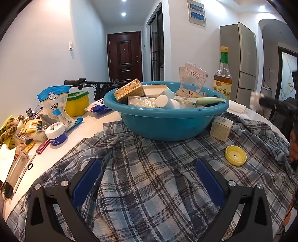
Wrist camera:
[request] What depth would a depth sensor at the camera report for the point at (124, 198)?
[1] 24 cm [2] 15 cm
[reply] 2
[request] The plaid shirt near (149, 195) — depth?
[1] 33 cm [2] 7 cm [3] 3 cm [4] 15 cm
[reply] 4
[request] Which is nearer in depth, the yellow lid near (235, 155) or the yellow tub near (77, 104)?
[1] the yellow tub [2] the yellow lid
[reply] 2
[request] How far is the point at (227, 79) away from the plaid shirt near (149, 195)?
[1] 65 cm [2] 40 cm
[reply] 2
